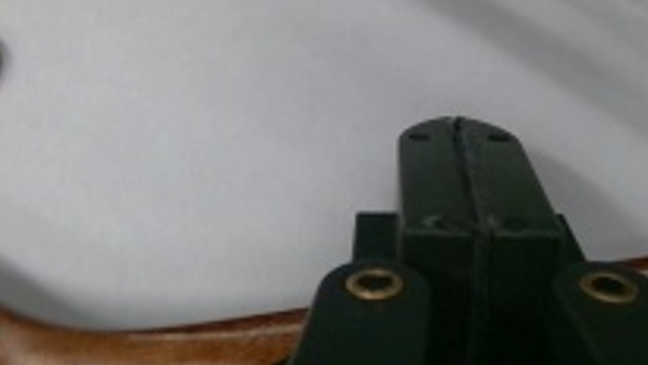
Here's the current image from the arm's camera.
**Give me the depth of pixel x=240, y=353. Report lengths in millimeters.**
88 millimetres

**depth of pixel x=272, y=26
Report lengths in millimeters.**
122 millimetres

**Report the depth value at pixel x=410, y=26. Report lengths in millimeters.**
119 millimetres

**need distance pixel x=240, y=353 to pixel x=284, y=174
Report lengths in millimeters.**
34 millimetres

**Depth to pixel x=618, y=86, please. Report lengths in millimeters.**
111 millimetres

